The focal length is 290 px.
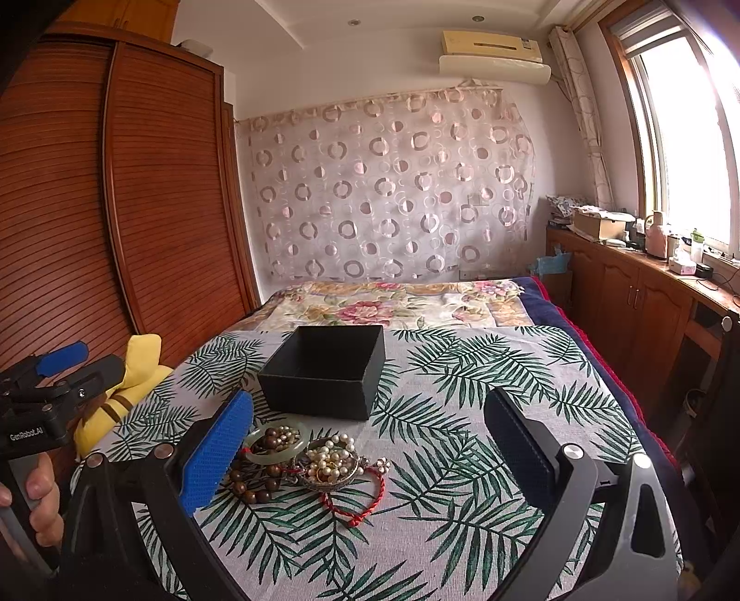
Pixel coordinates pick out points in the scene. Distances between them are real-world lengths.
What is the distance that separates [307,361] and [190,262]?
95.9 centimetres

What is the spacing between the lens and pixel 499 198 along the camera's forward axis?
6.114ft

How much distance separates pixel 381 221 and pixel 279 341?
1.79 m

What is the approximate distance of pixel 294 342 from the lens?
0.40m

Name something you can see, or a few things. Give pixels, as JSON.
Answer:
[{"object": "box", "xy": [326, 372]}, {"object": "bangle", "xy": [276, 446]}, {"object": "red cord bracelet", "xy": [359, 502]}]

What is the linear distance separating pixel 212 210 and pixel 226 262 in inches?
10.89

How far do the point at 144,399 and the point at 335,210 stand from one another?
2012 mm

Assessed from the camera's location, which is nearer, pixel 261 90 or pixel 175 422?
pixel 175 422

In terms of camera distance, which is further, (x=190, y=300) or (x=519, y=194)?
(x=519, y=194)

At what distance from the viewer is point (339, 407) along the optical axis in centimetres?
29.4

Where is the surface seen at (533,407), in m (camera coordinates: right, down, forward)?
(0.187, 0.109, 0.271)

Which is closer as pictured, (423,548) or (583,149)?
(423,548)

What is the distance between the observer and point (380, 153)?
6.236ft

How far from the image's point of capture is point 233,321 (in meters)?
1.34

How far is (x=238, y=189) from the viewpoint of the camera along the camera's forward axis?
2057mm

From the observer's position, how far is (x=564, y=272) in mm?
1568

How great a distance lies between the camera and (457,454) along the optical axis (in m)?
0.24

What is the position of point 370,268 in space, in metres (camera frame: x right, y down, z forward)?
(0.011, -0.345, 2.269)
